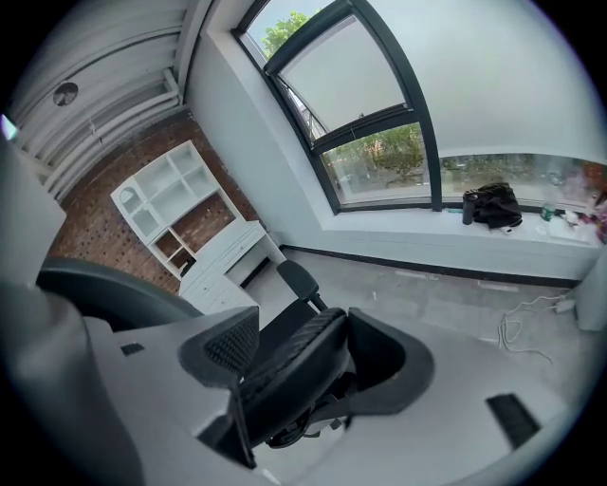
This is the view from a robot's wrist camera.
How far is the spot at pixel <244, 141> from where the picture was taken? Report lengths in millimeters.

The camera is 1131 millimeters from the spot at pixel <244, 141>.

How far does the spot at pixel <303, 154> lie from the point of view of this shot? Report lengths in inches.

The spot at pixel <303, 154> sits about 45.0 inches away.

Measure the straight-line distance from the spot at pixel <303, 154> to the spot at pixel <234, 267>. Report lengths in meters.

That's roughly 1.614 meters.

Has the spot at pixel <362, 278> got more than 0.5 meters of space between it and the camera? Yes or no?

Yes.

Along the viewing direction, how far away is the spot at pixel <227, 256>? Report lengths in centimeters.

Roughly 121.9 centimeters.

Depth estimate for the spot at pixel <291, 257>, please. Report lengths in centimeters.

It's 198.4 centimeters away.

